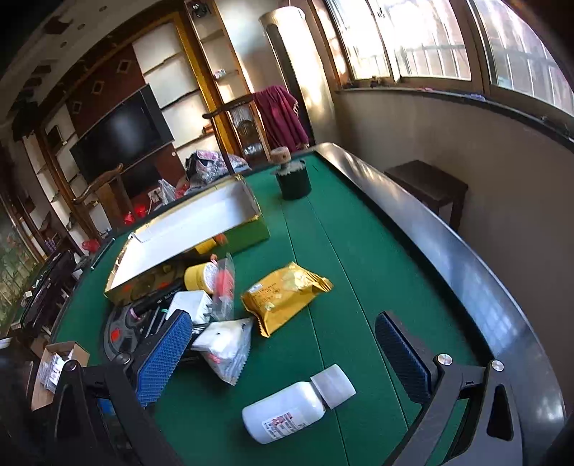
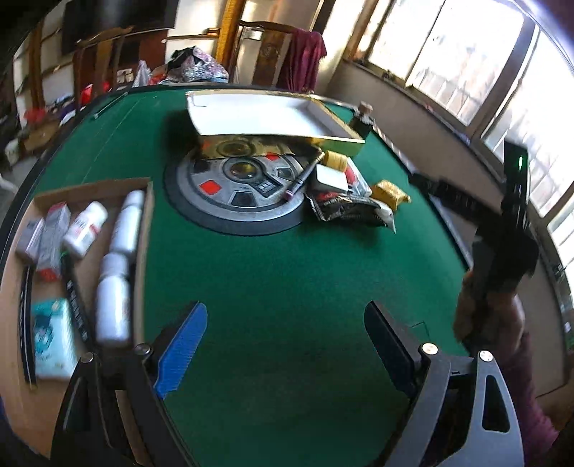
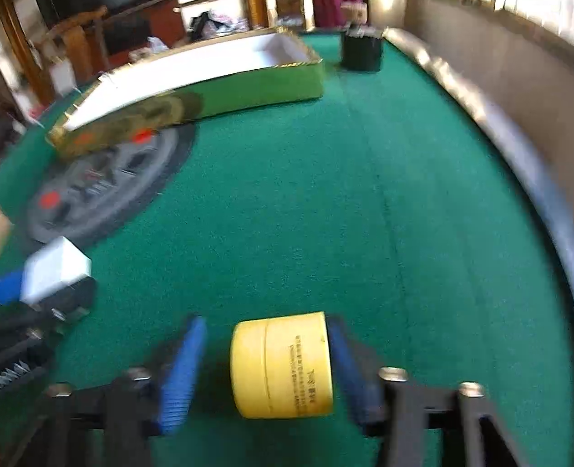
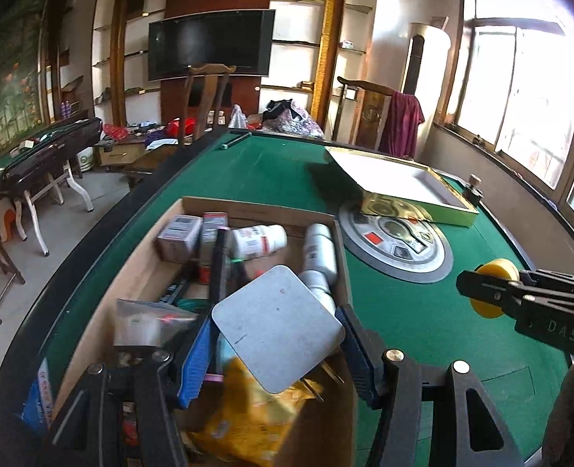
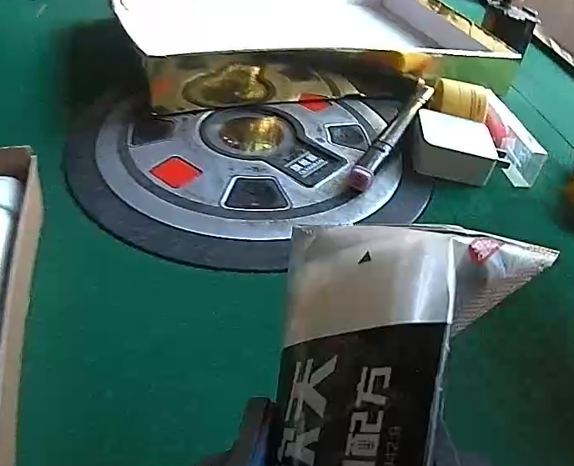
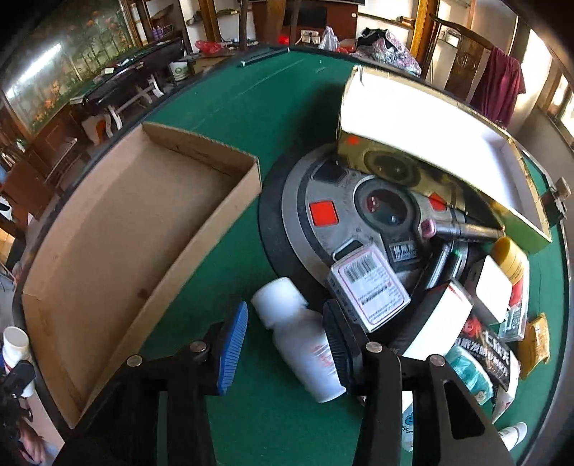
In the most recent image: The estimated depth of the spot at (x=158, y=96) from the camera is 134.7 cm.
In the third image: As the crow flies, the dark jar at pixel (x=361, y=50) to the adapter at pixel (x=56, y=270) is 38.8 cm.
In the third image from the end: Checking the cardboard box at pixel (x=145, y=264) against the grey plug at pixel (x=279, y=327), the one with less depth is the grey plug.
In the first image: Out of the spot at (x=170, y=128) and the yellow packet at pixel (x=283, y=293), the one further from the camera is the spot at (x=170, y=128).
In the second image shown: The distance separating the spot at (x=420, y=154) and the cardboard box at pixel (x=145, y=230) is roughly 140.9 cm.
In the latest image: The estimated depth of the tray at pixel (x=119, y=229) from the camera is 17.9 cm.
